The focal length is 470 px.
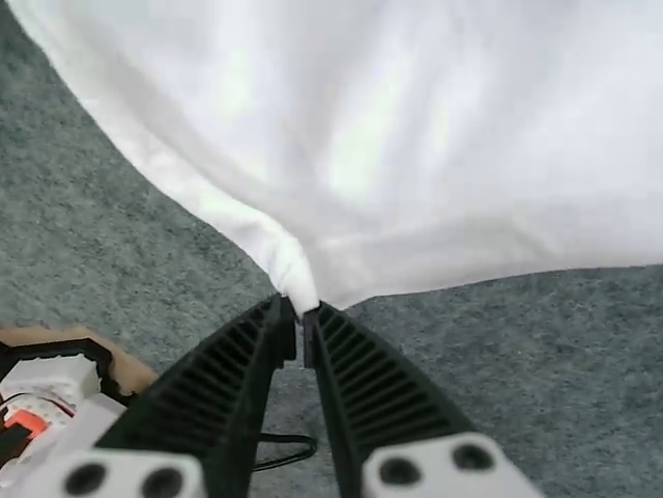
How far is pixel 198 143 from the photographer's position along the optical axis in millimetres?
149

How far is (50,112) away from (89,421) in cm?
14.7

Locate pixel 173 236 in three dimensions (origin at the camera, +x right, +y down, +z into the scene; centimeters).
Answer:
(-5.9, -0.3, 18.4)

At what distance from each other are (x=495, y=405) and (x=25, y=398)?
23.5 cm

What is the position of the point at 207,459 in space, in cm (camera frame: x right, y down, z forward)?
(-1.9, 3.5, 7.7)

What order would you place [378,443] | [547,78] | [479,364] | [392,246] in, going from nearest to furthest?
[378,443]
[547,78]
[392,246]
[479,364]

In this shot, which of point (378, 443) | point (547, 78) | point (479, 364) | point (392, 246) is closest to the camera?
point (378, 443)

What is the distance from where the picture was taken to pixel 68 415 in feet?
0.830

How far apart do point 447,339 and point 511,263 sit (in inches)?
1.99

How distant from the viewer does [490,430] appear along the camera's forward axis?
22.1 cm

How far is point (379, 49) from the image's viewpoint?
0.123m

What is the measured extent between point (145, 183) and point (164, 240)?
0.026 meters

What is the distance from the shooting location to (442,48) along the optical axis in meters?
0.120

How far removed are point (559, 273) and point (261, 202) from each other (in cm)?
10.4

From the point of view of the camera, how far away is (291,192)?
15.3cm

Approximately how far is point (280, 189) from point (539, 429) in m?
0.162

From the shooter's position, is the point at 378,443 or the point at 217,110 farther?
the point at 217,110

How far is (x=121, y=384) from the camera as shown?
0.853 ft

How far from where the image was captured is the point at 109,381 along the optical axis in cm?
25.9

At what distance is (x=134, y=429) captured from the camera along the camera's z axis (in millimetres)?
83

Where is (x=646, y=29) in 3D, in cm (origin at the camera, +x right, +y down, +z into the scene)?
(7.7, -5.1, 11.2)

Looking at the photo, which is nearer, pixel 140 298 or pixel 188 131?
pixel 188 131
